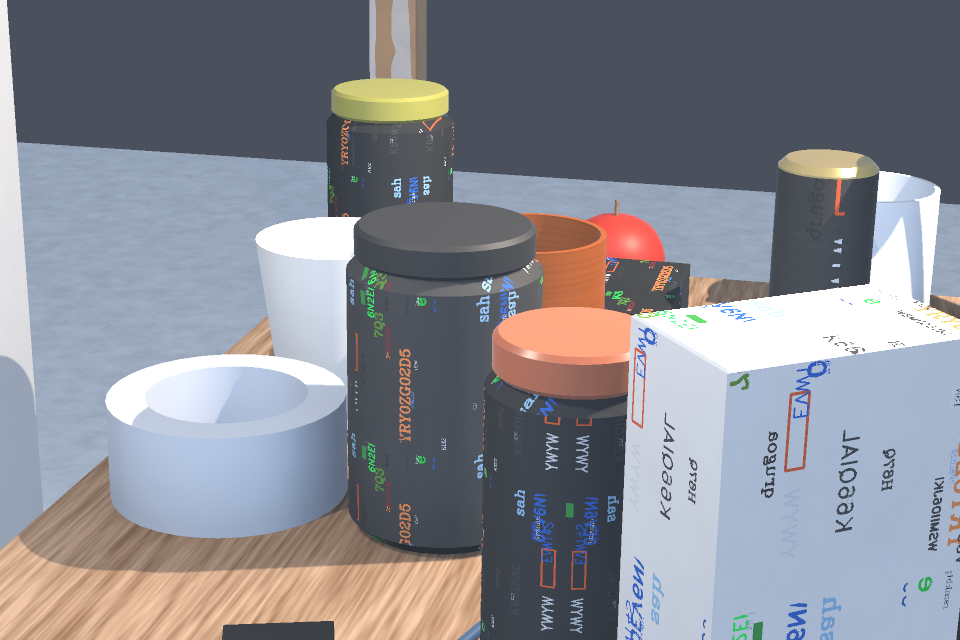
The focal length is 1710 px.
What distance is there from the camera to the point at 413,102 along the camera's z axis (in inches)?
39.60

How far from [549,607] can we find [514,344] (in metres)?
0.092

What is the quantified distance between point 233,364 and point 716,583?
0.397 m

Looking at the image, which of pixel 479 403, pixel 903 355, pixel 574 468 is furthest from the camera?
pixel 479 403

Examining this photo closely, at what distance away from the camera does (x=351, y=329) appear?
0.743 m

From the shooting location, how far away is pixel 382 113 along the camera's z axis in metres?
1.004

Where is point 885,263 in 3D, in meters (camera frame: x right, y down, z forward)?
(0.243, -0.034, 1.029)

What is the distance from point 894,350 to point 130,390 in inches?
16.51

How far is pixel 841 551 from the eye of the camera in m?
0.514

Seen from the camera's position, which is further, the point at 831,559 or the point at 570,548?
the point at 570,548

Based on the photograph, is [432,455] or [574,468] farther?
[432,455]

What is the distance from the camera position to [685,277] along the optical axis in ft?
3.292

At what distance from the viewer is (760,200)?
205.94 inches

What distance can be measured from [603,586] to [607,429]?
5.8 centimetres

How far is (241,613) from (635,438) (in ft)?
0.777

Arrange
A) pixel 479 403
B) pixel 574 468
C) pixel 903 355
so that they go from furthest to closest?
pixel 479 403 → pixel 574 468 → pixel 903 355

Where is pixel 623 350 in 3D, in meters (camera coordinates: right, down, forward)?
(0.048, 0.010, 0.571)

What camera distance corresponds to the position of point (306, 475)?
0.776 metres

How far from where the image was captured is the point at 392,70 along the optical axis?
3418mm

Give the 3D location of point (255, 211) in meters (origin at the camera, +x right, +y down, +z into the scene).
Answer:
(-0.658, -0.318, 5.021)

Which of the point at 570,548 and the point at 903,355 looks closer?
the point at 903,355

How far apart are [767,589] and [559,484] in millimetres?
93

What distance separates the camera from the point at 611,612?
1.942ft
